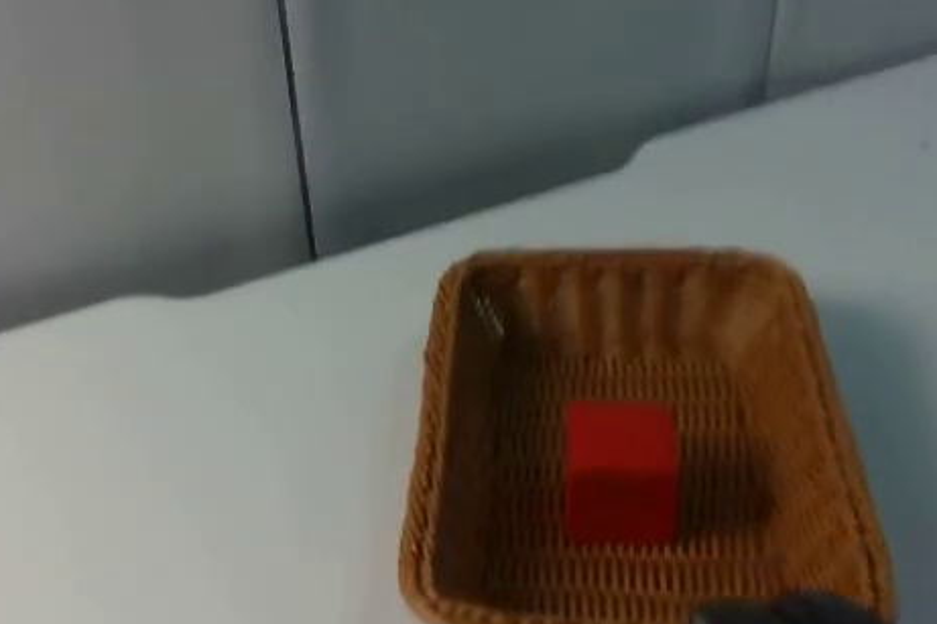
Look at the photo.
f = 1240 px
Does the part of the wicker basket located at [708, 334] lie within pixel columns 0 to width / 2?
No
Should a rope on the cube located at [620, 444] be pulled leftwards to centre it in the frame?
Yes
